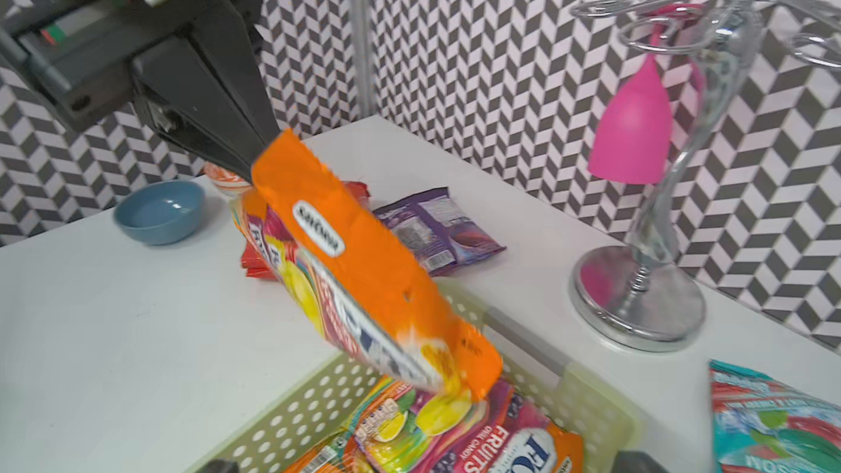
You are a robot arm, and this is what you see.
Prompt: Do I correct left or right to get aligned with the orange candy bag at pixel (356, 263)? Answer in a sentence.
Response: The orange candy bag at pixel (356, 263) lies to the gripper's left.

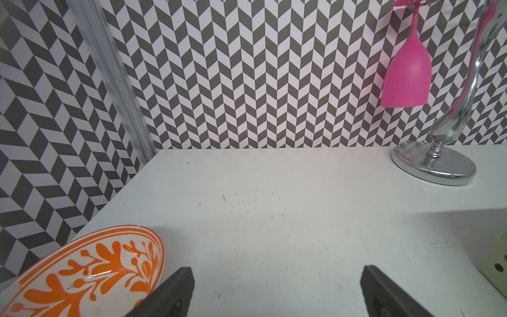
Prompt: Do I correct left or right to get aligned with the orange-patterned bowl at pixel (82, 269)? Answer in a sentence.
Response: The orange-patterned bowl at pixel (82, 269) lies to the gripper's left.

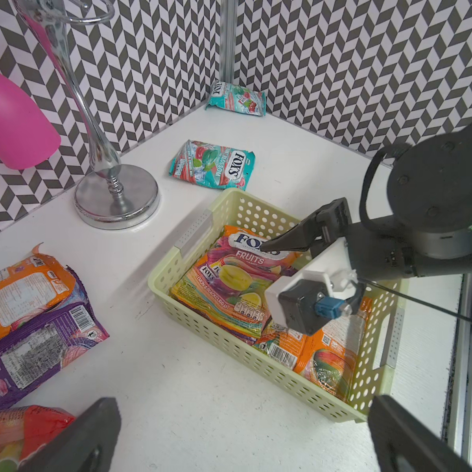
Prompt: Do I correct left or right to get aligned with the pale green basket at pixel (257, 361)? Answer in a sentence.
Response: The pale green basket at pixel (257, 361) lies to the gripper's right.

